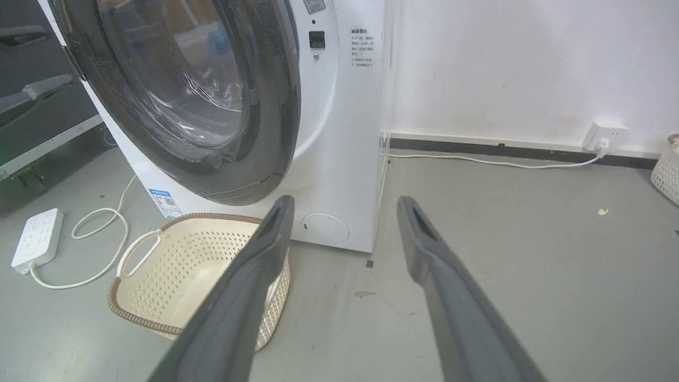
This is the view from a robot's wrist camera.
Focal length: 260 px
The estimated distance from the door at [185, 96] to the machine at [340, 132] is 32 centimetres.
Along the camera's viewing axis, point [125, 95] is 47 centimetres out.
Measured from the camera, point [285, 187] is 55 centimetres away.
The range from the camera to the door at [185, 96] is 50 centimetres.
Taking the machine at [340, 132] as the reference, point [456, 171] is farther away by 47 centimetres.
